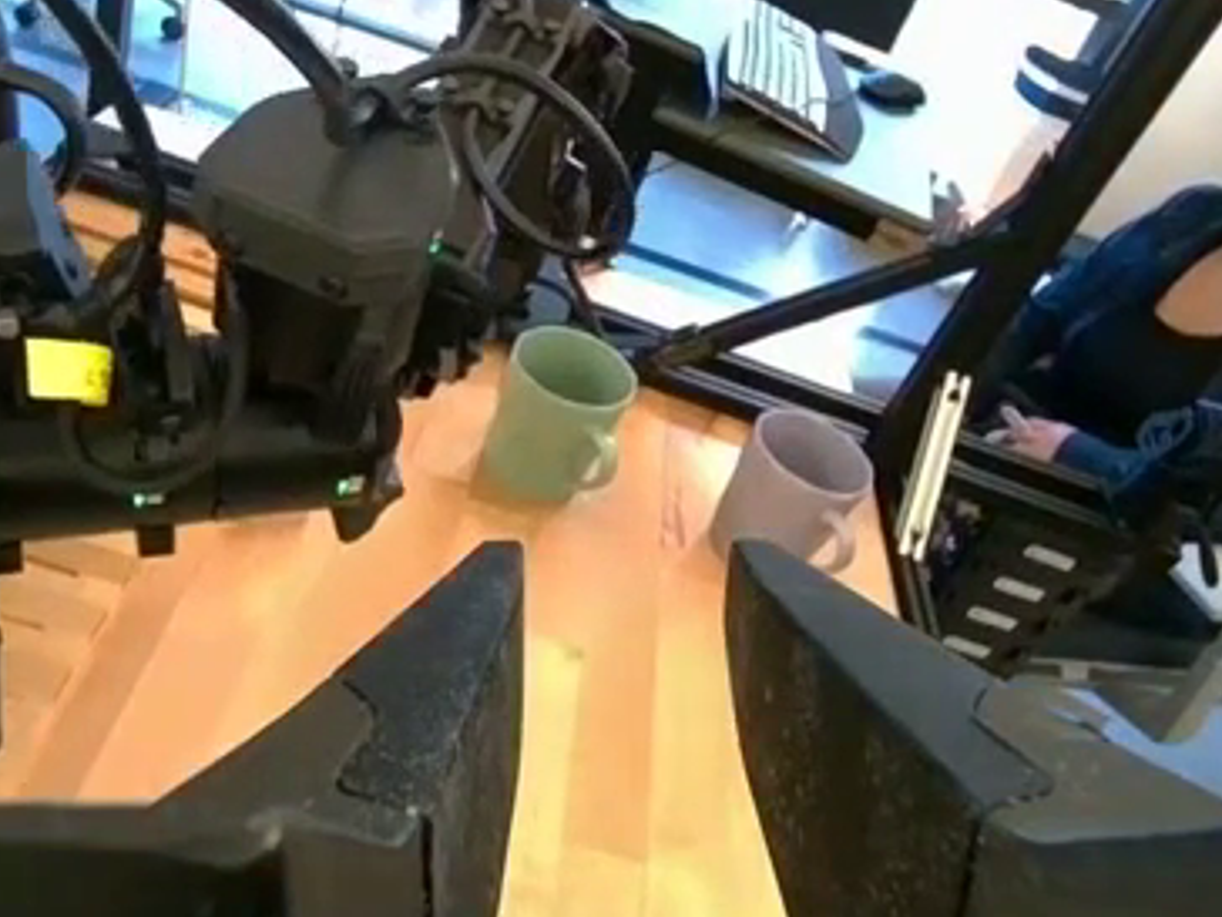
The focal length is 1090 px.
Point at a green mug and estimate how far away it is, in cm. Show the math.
Position in the image: (565, 394)
Edges: (538, 500), (583, 334)
Size in pixels = sqrt((583 - 538)^2 + (500 - 334)^2) = 172 px
True size ≈ 12.1 cm
Depth = focal length * true size / size in pixels = 1090 * 12.1 / 172 = 76.7 cm
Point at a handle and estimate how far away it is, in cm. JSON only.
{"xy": [15, 75], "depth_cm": 48.2}
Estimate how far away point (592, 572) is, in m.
0.746
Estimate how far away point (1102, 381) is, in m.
1.438
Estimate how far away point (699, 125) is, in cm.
129.0
